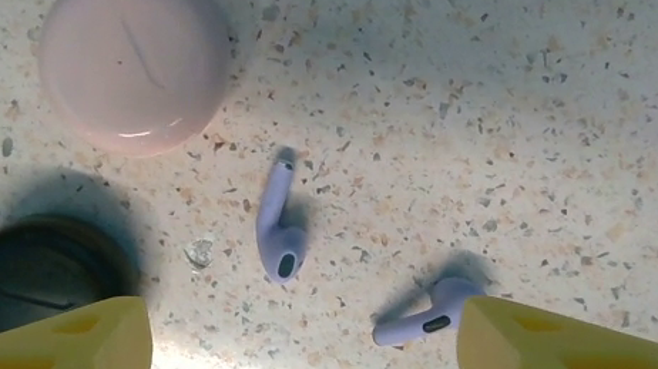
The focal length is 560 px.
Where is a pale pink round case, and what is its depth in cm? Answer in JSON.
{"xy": [133, 40], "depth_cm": 13.7}
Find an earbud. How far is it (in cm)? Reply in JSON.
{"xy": [450, 294], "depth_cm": 15.2}
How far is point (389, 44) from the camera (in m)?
0.153
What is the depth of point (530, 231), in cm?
15.7
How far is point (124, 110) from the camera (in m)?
0.139
